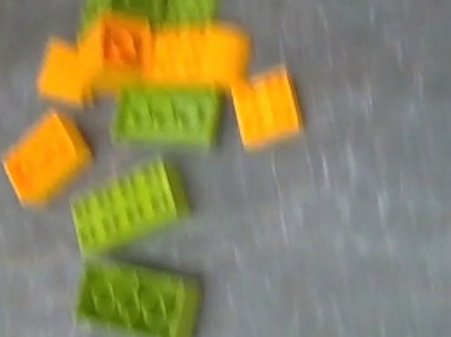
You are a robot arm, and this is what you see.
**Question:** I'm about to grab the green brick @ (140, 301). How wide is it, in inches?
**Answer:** 1.3 in

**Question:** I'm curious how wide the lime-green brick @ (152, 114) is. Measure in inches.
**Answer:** 1.3 in

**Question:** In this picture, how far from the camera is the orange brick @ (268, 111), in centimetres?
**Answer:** 34.9 cm

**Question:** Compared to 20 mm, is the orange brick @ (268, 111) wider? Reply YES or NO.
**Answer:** YES

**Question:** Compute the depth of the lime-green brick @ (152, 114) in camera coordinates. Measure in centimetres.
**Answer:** 38.6 cm

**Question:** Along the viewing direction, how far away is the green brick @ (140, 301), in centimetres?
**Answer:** 34.8 cm

